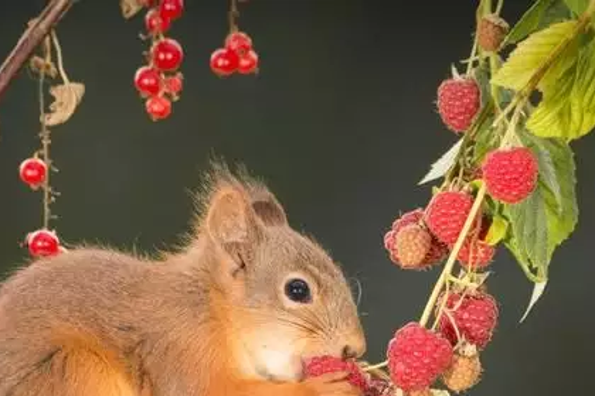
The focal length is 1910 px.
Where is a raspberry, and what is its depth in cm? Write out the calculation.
Location: (417, 357)
Edge pixels: (395, 383), (435, 334)
Apparent size = sqrt((435 - 395)^2 + (383 - 334)^2) = 63 px
Physical size: about 1.9 cm
Depth = focal length * physical size / apparent size = 1910 * 1.9 / 63 = 57.6 cm
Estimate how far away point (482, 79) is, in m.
0.627
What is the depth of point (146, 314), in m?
0.801
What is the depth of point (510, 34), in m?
0.609
